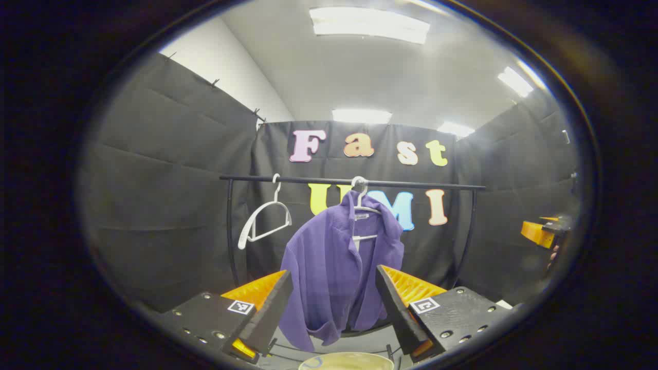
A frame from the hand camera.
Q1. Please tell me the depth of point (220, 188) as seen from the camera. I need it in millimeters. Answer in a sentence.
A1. Along the camera's viewing axis, point (220, 188) is 1030 millimeters out.

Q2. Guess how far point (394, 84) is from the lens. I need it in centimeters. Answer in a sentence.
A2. Point (394, 84) is at a depth of 219 centimeters.

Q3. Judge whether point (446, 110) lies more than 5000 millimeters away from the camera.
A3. no

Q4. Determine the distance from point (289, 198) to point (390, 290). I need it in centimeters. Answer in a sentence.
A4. The straight-line distance between point (289, 198) and point (390, 290) is 123 centimeters.

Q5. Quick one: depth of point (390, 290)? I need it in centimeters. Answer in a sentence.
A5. Point (390, 290) has a depth from the camera of 9 centimeters.

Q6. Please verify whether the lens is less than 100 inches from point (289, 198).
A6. yes

